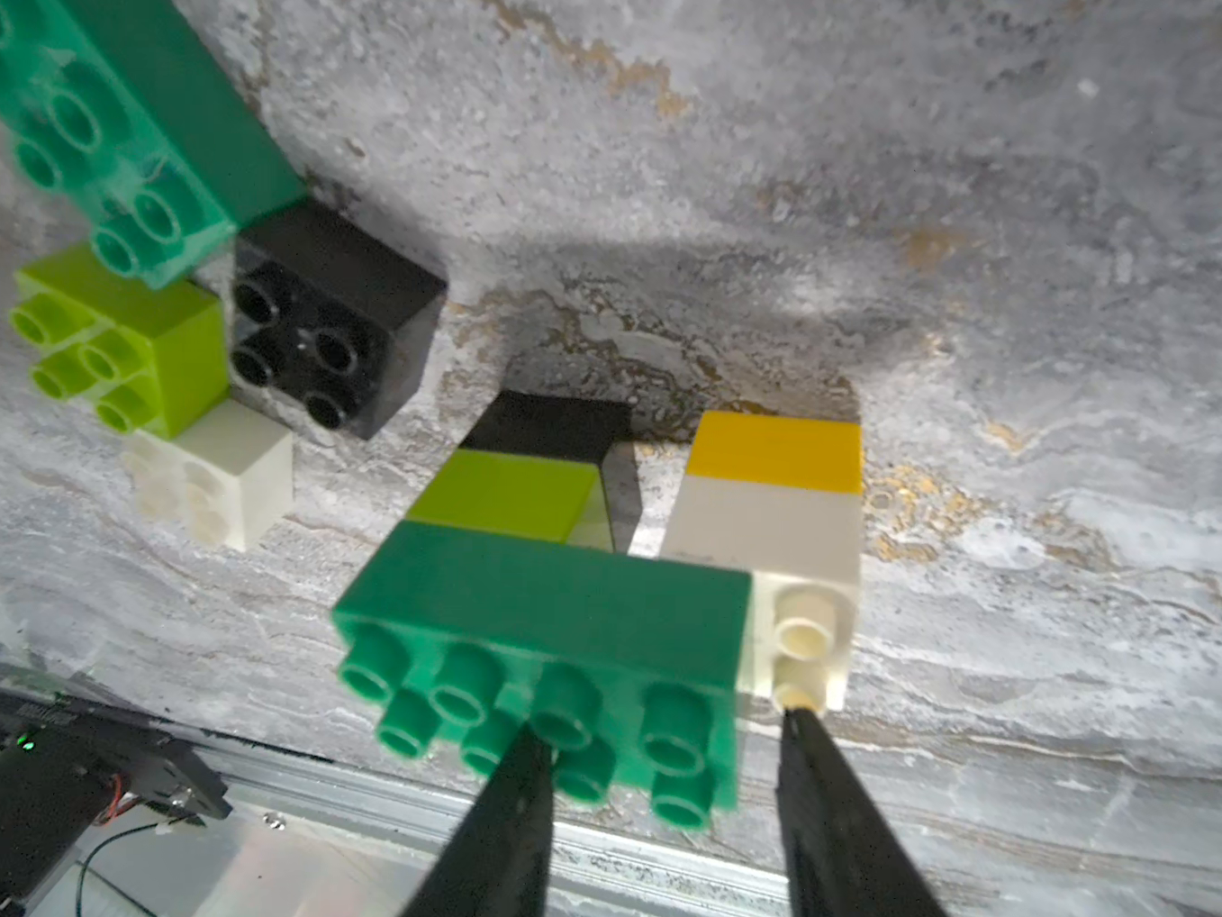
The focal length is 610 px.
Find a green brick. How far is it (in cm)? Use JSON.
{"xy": [496, 633], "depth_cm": 8.0}
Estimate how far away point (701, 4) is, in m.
0.086
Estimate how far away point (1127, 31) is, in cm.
7.7
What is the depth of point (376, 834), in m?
0.316
